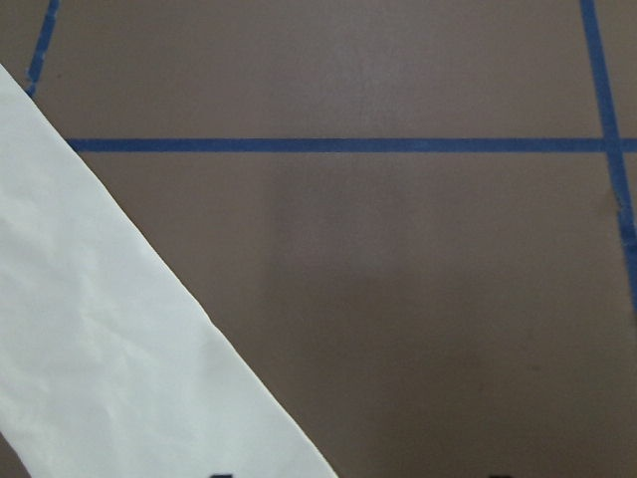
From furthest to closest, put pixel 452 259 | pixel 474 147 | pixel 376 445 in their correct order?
pixel 474 147
pixel 452 259
pixel 376 445

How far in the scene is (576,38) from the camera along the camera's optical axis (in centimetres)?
27.9

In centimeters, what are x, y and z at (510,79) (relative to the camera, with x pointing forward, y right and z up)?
(27.4, 11.3, 9.4)

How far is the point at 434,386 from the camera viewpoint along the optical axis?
223 mm

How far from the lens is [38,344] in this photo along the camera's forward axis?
23.7cm

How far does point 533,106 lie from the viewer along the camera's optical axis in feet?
0.877

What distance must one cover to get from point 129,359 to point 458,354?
0.165 meters

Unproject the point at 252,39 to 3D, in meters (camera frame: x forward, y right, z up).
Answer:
(0.297, -0.044, 0.128)

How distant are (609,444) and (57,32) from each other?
40.3cm

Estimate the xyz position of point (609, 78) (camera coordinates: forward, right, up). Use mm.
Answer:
(269, 170, 94)

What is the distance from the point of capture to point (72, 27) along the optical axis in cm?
31.2

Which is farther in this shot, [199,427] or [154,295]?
[154,295]

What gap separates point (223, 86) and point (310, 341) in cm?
16.6

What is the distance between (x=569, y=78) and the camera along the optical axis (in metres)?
0.271

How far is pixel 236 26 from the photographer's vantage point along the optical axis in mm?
302

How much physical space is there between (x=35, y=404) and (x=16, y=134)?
0.164m

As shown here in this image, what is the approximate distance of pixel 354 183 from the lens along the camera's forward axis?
0.260m

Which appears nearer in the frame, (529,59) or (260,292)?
(260,292)

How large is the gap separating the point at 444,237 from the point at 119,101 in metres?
0.215

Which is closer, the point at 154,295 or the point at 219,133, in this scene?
the point at 154,295

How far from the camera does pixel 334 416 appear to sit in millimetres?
221

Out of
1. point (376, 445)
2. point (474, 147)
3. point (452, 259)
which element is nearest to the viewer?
point (376, 445)
